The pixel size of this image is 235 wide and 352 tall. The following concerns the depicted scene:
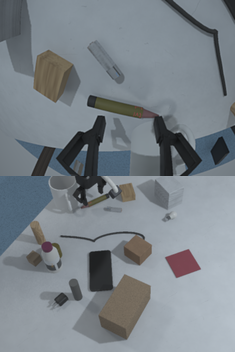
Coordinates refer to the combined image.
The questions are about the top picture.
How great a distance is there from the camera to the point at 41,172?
1339mm

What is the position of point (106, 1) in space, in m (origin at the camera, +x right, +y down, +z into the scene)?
(-0.014, -0.095, 0.103)

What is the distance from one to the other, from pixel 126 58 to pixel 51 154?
7.848 feet

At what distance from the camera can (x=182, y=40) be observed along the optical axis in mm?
115

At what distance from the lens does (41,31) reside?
12.7cm

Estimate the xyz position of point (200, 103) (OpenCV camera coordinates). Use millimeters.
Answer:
(137, 26, 159)

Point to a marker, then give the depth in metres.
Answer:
(119, 107), 0.162 metres

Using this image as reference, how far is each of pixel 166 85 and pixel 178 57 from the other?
0.04 metres

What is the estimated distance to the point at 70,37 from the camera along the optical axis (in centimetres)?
13.0

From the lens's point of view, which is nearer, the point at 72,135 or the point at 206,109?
the point at 206,109

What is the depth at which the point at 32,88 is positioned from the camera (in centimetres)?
18.7

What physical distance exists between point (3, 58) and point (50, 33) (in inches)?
6.16

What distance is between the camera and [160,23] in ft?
0.36

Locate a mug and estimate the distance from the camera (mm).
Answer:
[150, 150], 146 mm

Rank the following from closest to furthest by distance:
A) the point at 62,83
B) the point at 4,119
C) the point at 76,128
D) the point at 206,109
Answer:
1. the point at 62,83
2. the point at 206,109
3. the point at 76,128
4. the point at 4,119

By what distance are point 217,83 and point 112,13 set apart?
7.05 inches

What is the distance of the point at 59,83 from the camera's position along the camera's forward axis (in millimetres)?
139

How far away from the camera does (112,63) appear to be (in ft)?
0.43

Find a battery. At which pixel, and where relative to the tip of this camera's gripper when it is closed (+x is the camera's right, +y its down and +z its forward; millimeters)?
(104, 60), offset (-30, -72, -15)

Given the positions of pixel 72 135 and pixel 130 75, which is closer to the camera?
pixel 130 75

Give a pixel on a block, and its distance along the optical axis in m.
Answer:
(51,75), 0.133 m
